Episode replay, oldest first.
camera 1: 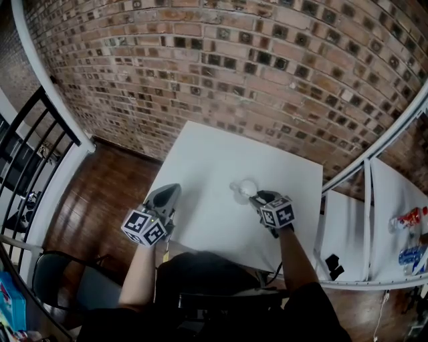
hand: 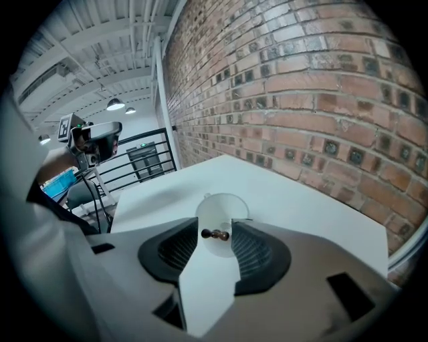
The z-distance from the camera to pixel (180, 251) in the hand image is 7.3cm.
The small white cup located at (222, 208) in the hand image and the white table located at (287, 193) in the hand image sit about 24.0cm from each other.
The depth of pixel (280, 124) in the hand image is 30.5cm.
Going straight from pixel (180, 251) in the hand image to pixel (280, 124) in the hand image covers 42.1cm.
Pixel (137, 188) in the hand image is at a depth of 39.0cm.
